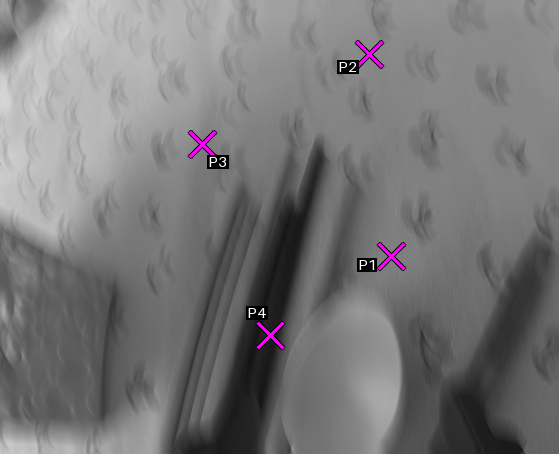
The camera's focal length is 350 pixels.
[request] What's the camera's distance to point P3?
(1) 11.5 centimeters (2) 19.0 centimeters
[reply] (2) 19.0 centimeters
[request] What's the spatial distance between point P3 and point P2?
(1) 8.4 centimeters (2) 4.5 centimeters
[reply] (1) 8.4 centimeters
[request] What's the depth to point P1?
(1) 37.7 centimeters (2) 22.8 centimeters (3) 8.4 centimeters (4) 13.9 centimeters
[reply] (4) 13.9 centimeters
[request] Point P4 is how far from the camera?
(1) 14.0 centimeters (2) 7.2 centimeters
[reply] (1) 14.0 centimeters
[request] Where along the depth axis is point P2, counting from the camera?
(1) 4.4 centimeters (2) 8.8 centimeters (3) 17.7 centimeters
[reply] (3) 17.7 centimeters
